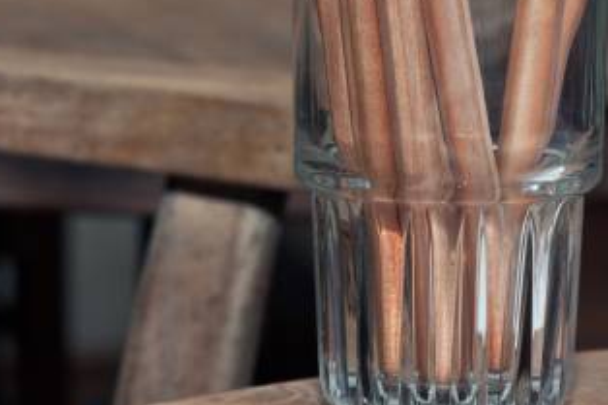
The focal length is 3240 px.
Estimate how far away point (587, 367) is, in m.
1.009
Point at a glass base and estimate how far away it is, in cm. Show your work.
Location: (446, 312)
Endpoints: (318, 311), (576, 312)
Span in pixels = √((576 − 318)² + (312 − 311)²) = 258 px
Real span ≈ 7.4 cm
Depth = focal length × real span ÷ span in pixels = 3240 × 7.4 ÷ 258 = 92.9 cm
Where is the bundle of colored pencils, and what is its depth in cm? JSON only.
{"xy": [434, 68], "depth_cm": 90.9}
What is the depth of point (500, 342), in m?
0.934
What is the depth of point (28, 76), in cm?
132.5
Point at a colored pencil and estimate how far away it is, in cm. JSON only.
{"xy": [409, 88], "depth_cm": 90.8}
